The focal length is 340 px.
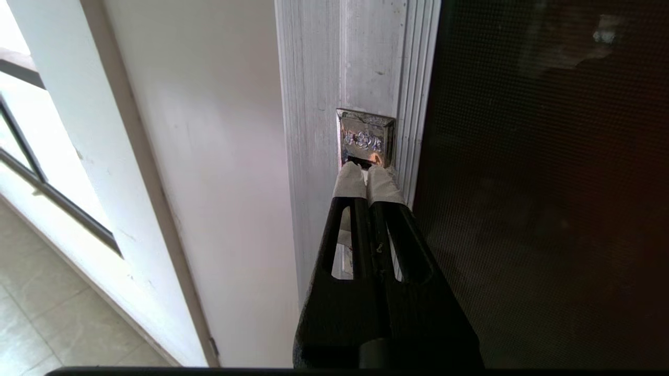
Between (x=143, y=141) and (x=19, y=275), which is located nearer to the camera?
(x=143, y=141)

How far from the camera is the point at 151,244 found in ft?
3.177

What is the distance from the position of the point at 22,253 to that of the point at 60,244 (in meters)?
0.452

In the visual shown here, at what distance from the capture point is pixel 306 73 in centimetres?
14.2

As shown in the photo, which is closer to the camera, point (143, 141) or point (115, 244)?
point (143, 141)

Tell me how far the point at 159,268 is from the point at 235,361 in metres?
0.387

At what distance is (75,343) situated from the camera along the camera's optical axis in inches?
65.82

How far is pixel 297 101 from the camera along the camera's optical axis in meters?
0.149

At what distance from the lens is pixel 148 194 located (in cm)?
82.0

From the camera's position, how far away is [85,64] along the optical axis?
2.310 ft

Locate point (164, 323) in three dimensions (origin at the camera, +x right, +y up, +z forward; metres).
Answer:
(-0.662, -0.523, 1.307)

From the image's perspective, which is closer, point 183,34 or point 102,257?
point 183,34

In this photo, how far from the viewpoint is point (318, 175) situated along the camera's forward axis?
0.161 metres

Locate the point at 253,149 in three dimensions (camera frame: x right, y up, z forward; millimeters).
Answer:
(-130, 62, 538)

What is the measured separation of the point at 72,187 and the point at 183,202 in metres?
1.116

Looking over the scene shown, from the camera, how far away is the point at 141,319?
1570 mm

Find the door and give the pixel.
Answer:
[549,183]

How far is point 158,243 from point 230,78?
635 millimetres

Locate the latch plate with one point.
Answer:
(365, 137)
